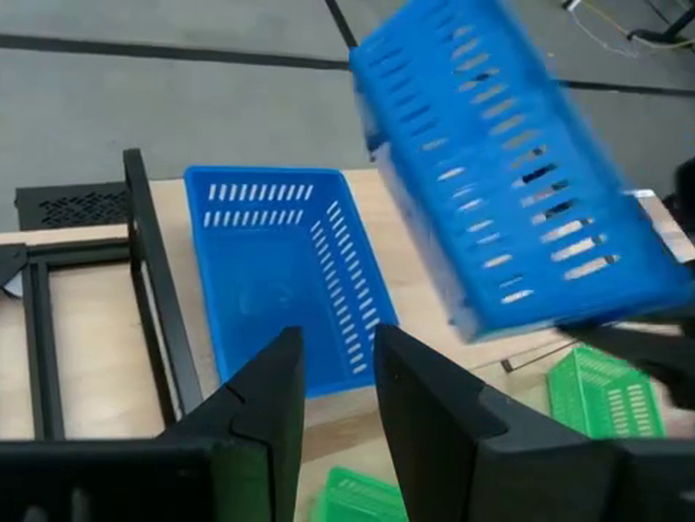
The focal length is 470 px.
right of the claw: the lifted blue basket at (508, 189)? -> Yep.
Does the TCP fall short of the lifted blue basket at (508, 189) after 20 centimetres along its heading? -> Nope.
